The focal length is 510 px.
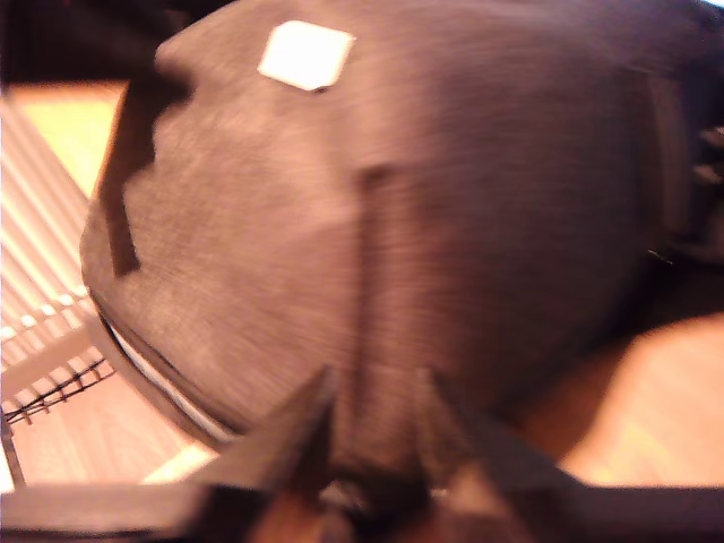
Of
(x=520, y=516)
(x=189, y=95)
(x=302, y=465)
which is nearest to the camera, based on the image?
(x=520, y=516)

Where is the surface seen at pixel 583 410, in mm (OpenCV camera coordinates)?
(130, 83, 313)

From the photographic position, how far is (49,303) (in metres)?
1.162

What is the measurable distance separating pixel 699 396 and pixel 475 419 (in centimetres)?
28.4

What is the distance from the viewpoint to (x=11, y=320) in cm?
113.5

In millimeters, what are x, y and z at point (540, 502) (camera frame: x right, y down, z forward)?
(20, 27, 60)

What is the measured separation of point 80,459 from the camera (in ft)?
3.970

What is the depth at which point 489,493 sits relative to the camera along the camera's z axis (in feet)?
0.253

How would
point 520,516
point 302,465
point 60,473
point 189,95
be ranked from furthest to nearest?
point 60,473
point 189,95
point 302,465
point 520,516

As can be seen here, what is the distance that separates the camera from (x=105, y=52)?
0.818ft

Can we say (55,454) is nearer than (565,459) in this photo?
No

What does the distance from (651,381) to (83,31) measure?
1.217ft

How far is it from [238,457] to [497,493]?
0.042 m

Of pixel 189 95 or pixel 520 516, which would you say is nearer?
pixel 520 516

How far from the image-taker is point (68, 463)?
47.49 inches

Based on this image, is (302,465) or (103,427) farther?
(103,427)

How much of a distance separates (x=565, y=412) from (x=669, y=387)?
69 mm

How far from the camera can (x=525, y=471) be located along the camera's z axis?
3.22 inches

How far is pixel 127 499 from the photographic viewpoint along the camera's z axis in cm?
5.5

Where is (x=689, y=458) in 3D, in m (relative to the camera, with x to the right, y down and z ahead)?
(0.178, 0.103, 0.286)

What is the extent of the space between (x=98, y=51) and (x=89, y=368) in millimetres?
1281

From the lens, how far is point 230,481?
0.078m

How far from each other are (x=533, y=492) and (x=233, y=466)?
0.046 metres
